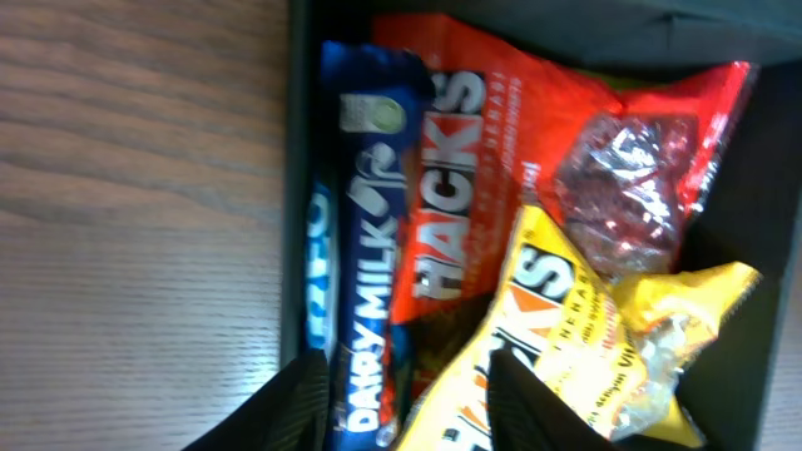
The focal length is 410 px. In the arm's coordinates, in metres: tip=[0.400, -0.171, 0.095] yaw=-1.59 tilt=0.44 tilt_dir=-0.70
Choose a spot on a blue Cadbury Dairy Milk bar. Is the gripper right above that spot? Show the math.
Blue Cadbury Dairy Milk bar: pixel (377, 85)
Going straight down, the gripper lands at: (371, 323)
Gap right in the image ≈ 0.002 m
Gap up in the image ≈ 0.071 m
Image right, in the arm's axes = (cos(yaw), sin(yaw)) = (cos(-1.59), sin(-1.59)) = (-0.019, -1.000)
Image up, in the arm's axes = (-sin(yaw), cos(yaw)) = (1.000, -0.019)
Move = gap right × image right + gap up × image up = 0.002 × (-0.019, -1.000) + 0.071 × (1.000, -0.019) = (0.071, -0.003) m
New position = tip + move = (0.400, -0.171) + (0.071, -0.003) = (0.471, -0.174) m
Length of the move = √(0.071² + (-0.003)²) = 0.071 m
Lined up (within 0.02 m)? 0.071 ≥ 0.02, so no
